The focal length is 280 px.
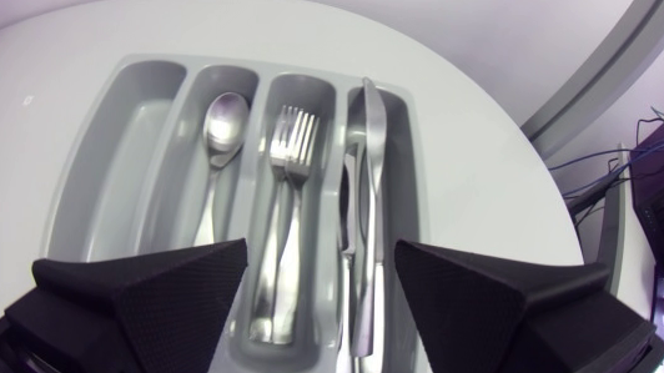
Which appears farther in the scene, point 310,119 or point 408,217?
point 310,119

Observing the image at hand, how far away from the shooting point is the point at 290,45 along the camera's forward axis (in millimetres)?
327

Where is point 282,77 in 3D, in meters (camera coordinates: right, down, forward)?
(-0.041, -0.091, 0.224)

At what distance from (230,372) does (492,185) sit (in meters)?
0.321

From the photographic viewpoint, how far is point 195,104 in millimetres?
215

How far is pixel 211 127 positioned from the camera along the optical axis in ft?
0.744

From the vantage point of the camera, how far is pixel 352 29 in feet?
1.221

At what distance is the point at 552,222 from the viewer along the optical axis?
303 mm

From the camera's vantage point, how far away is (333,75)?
23.4cm

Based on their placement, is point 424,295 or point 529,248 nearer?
point 424,295

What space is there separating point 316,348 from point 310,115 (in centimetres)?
19.4

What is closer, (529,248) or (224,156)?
(224,156)

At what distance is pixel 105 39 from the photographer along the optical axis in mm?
274

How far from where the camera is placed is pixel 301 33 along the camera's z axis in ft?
1.128

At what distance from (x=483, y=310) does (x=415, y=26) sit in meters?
0.528

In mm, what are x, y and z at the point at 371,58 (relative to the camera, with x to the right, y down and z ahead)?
(53, -171, 349)

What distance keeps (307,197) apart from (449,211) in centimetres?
14.6
